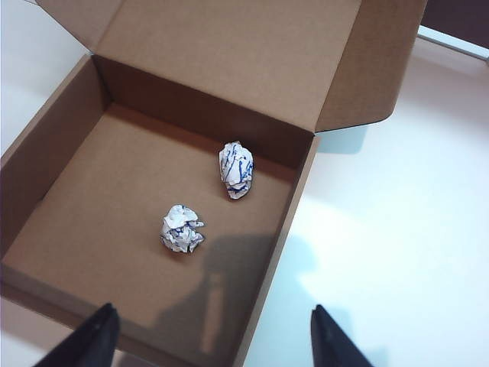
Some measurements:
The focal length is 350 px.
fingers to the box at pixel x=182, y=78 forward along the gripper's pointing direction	223 millimeters.
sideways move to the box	50 millimeters to the left.
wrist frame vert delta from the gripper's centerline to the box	6 millimeters up.
